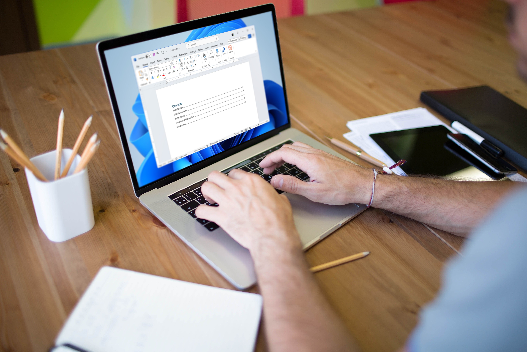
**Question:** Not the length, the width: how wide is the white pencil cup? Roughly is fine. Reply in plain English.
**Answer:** The width of the white pencil cup is 7 cm.

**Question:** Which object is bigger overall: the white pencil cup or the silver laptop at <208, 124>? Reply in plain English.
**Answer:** Between the white pencil cup and the silver laptop at <208, 124>, the physically larger object is the silver laptop.

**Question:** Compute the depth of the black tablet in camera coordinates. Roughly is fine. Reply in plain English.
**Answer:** The black tablet sits 84 cm from the camera.

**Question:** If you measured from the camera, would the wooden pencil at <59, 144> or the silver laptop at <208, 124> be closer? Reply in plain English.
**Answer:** In the depth comparison of the wooden pencil at <59, 144> and the silver laptop at <208, 124>, the closer one is the wooden pencil.

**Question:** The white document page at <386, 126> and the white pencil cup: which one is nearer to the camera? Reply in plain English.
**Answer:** Depth-wise, of the white document page at <386, 126> and the white pencil cup, the nearer is the white pencil cup.

